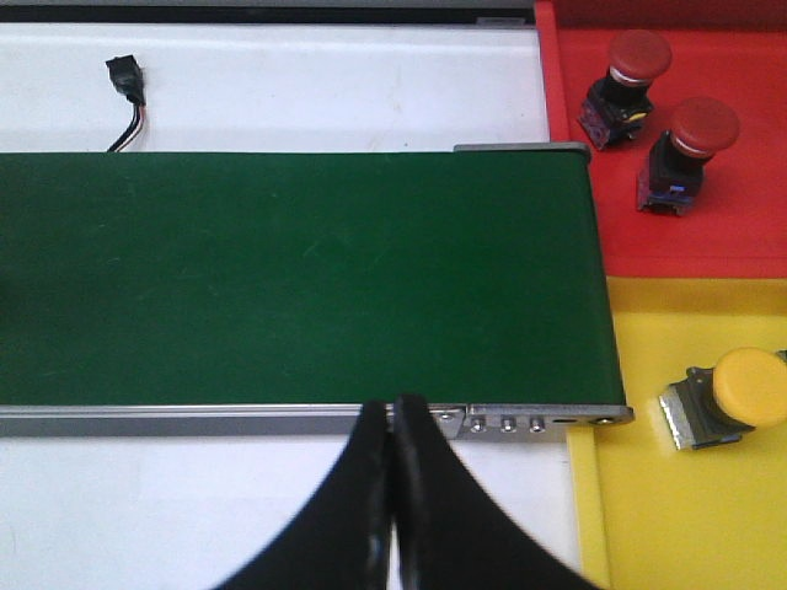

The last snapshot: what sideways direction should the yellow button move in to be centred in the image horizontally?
left
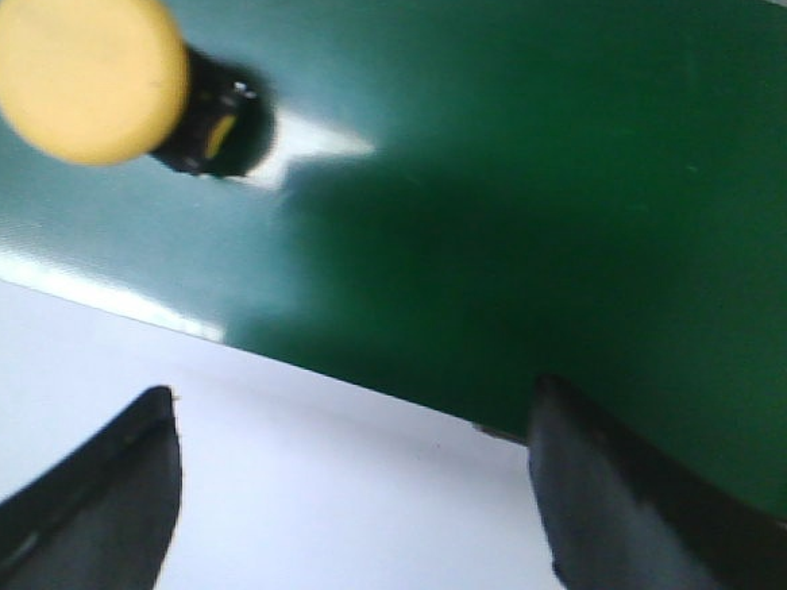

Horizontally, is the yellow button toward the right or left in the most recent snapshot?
left
